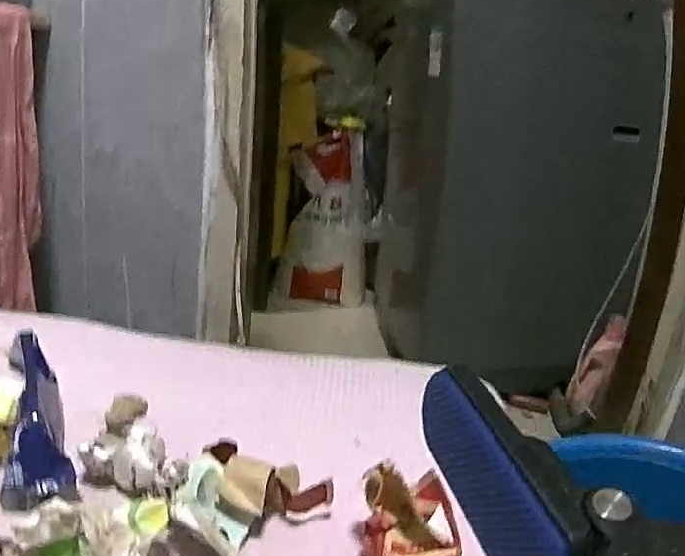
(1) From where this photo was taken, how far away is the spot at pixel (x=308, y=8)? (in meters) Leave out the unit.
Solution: 1.641
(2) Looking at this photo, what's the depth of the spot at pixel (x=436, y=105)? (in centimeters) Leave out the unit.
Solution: 114.8
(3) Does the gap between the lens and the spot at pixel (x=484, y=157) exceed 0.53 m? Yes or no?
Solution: Yes
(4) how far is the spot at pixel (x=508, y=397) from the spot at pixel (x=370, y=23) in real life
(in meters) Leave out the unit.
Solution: 1.034
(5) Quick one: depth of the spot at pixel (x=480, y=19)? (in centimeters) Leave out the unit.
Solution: 101.3
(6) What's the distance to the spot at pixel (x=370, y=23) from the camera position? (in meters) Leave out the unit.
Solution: 1.584
